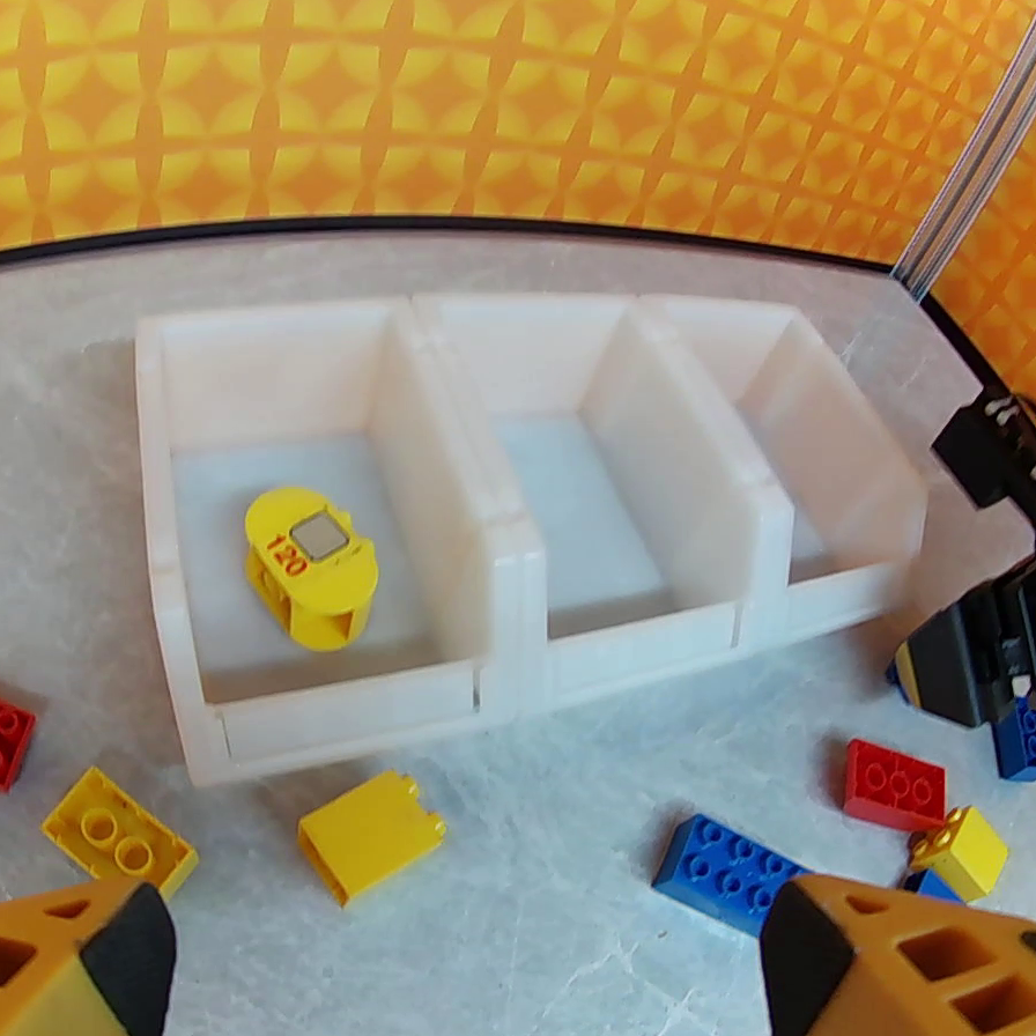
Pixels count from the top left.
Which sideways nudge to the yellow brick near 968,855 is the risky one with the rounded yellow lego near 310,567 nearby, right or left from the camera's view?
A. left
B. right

A. left

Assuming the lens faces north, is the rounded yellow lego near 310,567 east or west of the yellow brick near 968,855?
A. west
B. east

A. west

